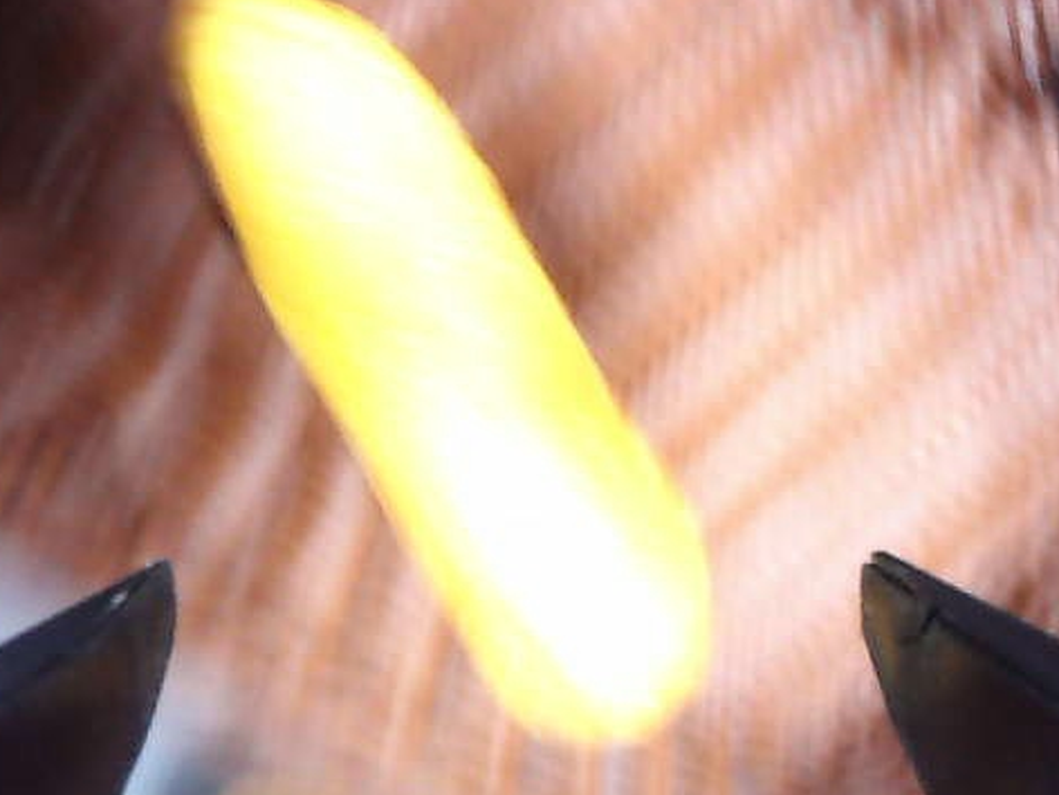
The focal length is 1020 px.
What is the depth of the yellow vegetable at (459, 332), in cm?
19.7
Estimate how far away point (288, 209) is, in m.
0.18
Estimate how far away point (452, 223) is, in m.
0.19
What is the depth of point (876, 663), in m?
0.11
